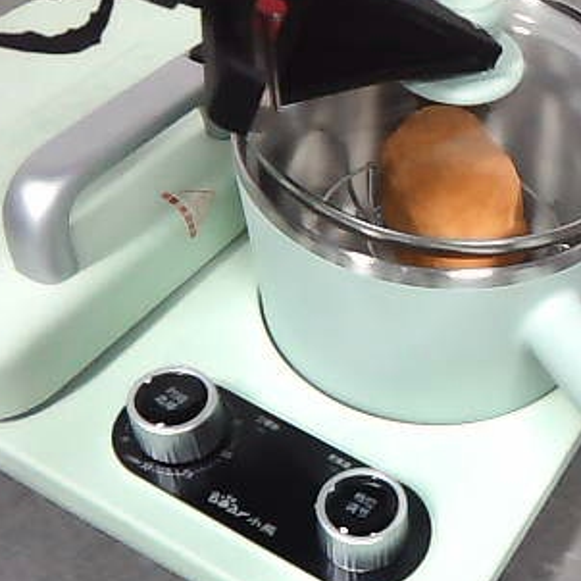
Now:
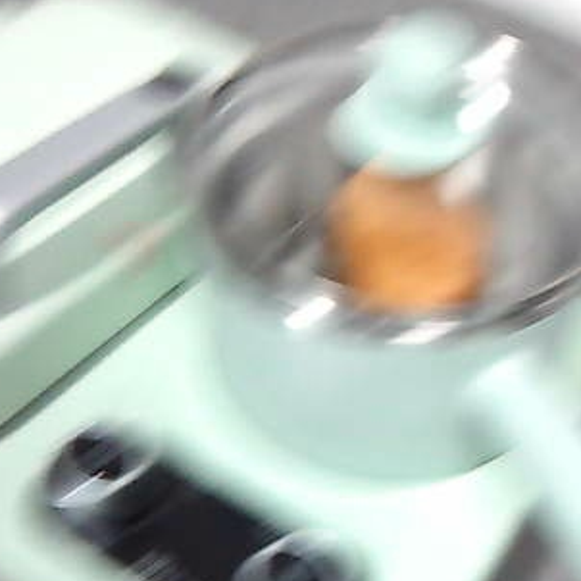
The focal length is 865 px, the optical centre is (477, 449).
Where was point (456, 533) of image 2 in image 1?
[509, 468]
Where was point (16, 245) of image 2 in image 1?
[82, 204]
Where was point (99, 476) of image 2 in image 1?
[170, 419]
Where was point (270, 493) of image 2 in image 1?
[329, 434]
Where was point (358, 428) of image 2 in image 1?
[412, 367]
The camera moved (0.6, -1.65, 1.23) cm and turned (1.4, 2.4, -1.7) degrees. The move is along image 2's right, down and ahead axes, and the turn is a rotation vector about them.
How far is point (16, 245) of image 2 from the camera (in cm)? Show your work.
In image 1: (82, 204)
Lens distortion: small
Without the rotation = (82, 204) rotated by (-1.4, -2.4, 1.7) degrees = (48, 210)
Parallax in y = 210 - 245 = -35 px
Pixels from centre = 210 - 449 = -239 px
Depth = (focal length × move down - pixels from centre × move ahead) / parallax = (865 × (-1.65) - (-239) × 1.23) / (-35) = (-1427.25 - (-293.97)) / (-35) = -1133.28 / (-35) = 32.4 cm
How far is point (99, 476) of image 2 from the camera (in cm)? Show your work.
In image 1: (170, 419)
Lens distortion: small
Without the rotation = (170, 419) rotated by (-1.4, -2.4, 1.7) degrees = (130, 430)
Parallax in y = 430 - 476 = -46 px
Pixels from centre = 430 - 449 = -19 px
Depth = (focal length × move down - pixels from centre × move ahead) / parallax = (865 × (-1.65) - (-19) × 1.23) / (-46) = (-1427.25 - (-23.37)) / (-46) = -1403.88 / (-46) = 30.5 cm
